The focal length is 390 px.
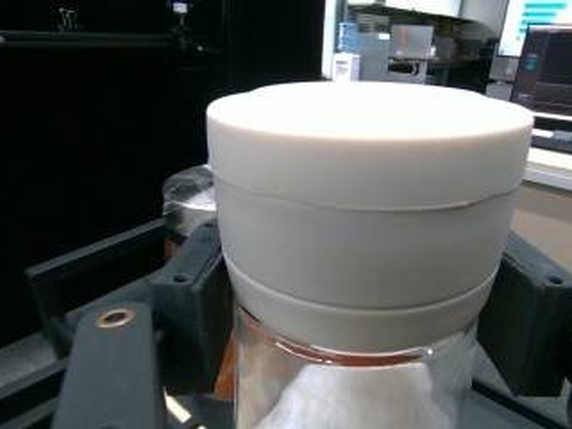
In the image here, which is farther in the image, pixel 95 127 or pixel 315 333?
pixel 95 127

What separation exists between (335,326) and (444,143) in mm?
34

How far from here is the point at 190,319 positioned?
0.074 meters

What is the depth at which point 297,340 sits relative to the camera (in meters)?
0.068

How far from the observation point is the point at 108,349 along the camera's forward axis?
6.3 cm

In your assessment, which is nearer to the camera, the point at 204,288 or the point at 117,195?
the point at 204,288

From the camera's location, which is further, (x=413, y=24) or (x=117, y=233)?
(x=413, y=24)

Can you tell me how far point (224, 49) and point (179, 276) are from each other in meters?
1.325

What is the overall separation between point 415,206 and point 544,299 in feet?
0.119

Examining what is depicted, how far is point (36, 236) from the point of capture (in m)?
1.234

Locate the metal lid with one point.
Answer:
(186, 190)

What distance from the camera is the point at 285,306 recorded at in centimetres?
6.6

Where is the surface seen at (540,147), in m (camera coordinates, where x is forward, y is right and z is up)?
(1.420, 0.980, 0.258)

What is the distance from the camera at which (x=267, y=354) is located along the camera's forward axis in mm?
74

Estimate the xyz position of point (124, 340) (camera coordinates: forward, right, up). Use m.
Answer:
(0.065, -0.026, -0.020)

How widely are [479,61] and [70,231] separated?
4.884 m

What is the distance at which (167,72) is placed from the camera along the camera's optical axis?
1367 mm

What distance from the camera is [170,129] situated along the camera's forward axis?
4.768ft
